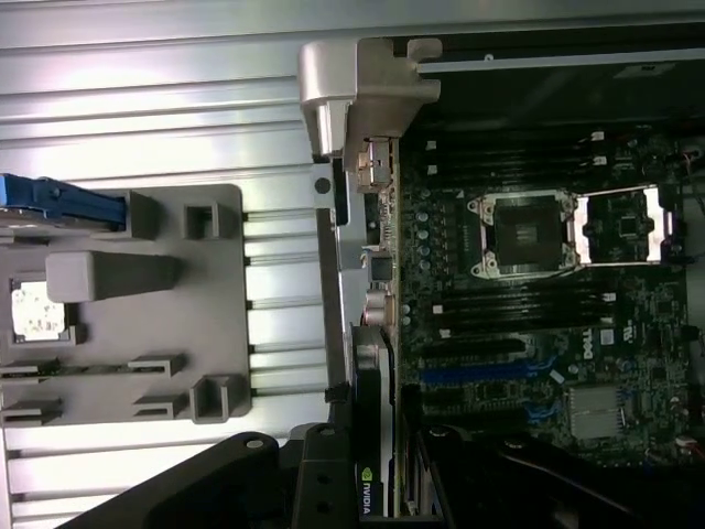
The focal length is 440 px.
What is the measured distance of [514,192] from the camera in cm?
37.5

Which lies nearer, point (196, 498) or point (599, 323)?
point (196, 498)

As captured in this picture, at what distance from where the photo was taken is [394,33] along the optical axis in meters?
0.385

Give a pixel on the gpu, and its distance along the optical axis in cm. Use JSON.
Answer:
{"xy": [372, 436], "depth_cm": 13.7}

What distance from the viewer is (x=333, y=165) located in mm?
239

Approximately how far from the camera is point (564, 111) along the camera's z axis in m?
0.339

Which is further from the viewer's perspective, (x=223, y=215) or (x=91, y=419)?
(x=91, y=419)

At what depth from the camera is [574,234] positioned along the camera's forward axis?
1.213 feet

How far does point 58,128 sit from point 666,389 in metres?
0.596

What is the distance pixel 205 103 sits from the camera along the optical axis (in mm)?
387

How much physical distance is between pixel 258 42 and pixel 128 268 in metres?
0.233

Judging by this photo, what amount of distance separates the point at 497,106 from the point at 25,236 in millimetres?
388

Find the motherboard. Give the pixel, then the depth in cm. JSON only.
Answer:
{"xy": [530, 330], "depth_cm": 37.7}

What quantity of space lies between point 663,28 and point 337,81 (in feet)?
0.574

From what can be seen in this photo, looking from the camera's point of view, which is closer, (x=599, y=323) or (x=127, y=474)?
(x=599, y=323)

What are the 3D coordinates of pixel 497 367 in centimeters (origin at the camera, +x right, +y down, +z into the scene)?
(12.7, 8.5, 37.7)

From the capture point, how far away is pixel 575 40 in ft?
0.742

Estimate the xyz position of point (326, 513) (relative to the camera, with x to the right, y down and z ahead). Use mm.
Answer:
(-4, 42, 75)

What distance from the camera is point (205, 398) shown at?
0.363m
